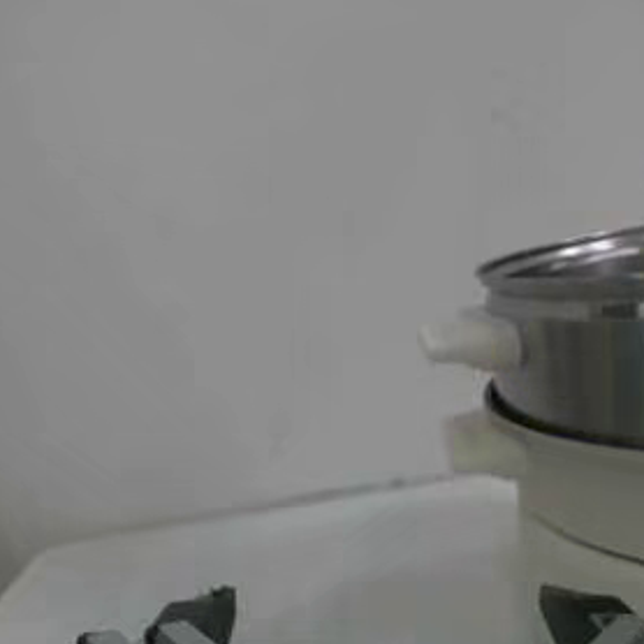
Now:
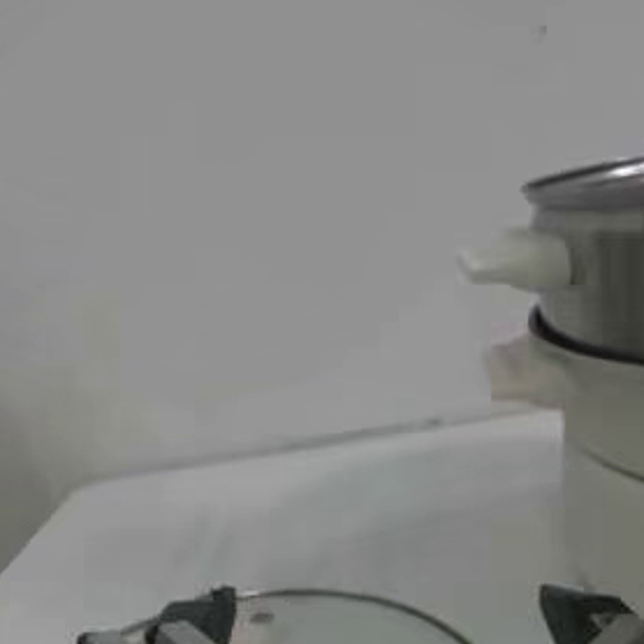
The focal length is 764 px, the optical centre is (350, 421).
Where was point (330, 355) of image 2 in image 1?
[293, 418]
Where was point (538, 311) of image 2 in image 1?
[493, 386]
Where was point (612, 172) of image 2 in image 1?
[561, 252]
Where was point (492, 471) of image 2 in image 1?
[452, 532]
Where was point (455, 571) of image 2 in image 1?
[417, 633]
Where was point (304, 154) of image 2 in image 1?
[269, 226]
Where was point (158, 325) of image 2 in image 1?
[124, 388]
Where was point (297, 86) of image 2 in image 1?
[263, 163]
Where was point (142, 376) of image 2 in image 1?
[107, 438]
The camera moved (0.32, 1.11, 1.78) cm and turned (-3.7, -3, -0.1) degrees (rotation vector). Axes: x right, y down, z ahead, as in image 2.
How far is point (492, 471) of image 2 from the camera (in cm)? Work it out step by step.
In image 1: (452, 532)
Lens distortion: small
With the camera's turn undone = (452, 532) rotated by (3.7, 3, 0.1) degrees = (492, 483)
Shift in y = 483 − 471 = 12 px
Pixels from centre = 483 − 421 = 62 px
Depth = (focal length × move down − pixels from centre × move ahead) ÷ shift = (764 × 1.11 − 62 × 1.78) ÷ 12 = (848.04 − 110.36) ÷ 12 = 737.68 ÷ 12 = 61.5 cm
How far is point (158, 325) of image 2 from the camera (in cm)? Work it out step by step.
In image 1: (124, 388)
Lens distortion: small
With the camera's turn undone = (124, 388) rotated by (3.7, 3, 0.1) degrees = (166, 339)
Shift in y = 339 − 325 = 14 px
Pixels from centre = 339 − 421 = -82 px
Depth = (focal length × move down − pixels from centre × move ahead) ÷ shift = (764 × 1.11 − (-82) × 1.78) ÷ 14 = (848.04 − (-145.96)) ÷ 14 = 994 ÷ 14 = 71.0 cm
